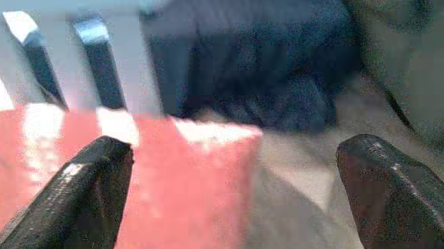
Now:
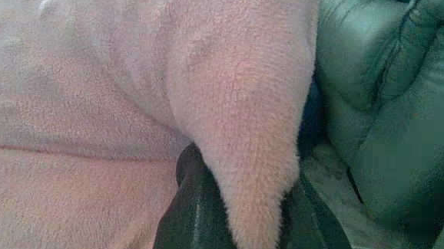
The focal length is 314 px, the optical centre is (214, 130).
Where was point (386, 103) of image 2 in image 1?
[434, 13]
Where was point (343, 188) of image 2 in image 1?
[383, 116]
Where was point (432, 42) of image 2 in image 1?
out of view
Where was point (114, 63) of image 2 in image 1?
out of view
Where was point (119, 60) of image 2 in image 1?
out of view
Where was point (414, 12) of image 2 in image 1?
out of view
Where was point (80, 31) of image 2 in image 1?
out of view
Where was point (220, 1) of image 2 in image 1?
out of view
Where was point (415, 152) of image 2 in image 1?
out of view
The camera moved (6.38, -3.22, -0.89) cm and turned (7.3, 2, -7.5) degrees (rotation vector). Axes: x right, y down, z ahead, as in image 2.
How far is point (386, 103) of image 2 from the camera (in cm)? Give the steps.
In image 1: (434, 13)
Lens distortion: small
With the camera's turn undone = (434, 13) rotated by (-7.3, -2, 7.5) degrees = (421, 86)
Shift in x = 421 - 386 = 35 px
Pixels from centre = 421 - 214 = 207 px
Depth = (focal length * move right - pixels from centre * move ahead) / shift = (314 * 6.38 - 207 * (-0.89)) / 35 = (2003.32 - (-184.23)) / 35 = 2187.55 / 35 = 62.5 cm
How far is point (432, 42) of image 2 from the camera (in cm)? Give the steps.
In image 1: out of view, so can't triangulate
Depth ≈ 49.6 cm
